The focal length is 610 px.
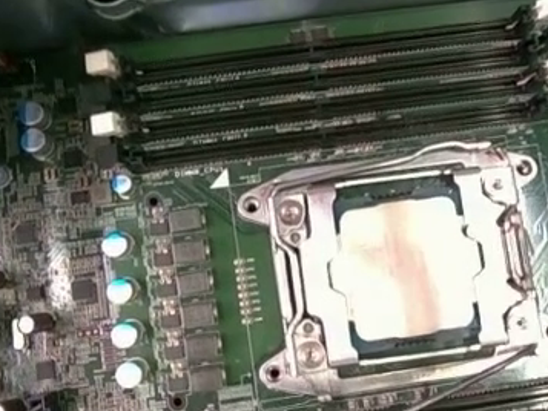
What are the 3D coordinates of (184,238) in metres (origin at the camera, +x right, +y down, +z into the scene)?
(-0.029, 0.011, 0.202)

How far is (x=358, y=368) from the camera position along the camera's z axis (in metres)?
0.20

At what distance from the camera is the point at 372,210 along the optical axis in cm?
19.6

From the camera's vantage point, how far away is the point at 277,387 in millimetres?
196

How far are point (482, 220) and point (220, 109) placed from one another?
95mm

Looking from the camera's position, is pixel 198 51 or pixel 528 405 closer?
pixel 528 405

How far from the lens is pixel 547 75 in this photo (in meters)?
0.19

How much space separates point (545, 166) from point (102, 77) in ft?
0.49

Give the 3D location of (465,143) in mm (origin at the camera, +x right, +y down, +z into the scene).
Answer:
(65, -21, 203)

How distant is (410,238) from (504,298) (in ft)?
0.12

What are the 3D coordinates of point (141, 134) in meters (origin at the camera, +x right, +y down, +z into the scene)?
(-0.043, -0.023, 0.203)

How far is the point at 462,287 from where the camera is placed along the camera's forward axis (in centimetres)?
19.3

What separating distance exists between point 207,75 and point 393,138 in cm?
6.6

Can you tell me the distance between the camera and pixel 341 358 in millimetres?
192

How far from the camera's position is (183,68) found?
0.21 meters

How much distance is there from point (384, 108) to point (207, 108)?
0.196 feet

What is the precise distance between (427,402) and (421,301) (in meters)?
0.03

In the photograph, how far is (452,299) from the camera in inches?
7.57

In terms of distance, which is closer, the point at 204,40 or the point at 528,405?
the point at 528,405

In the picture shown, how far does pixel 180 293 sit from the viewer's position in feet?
0.64
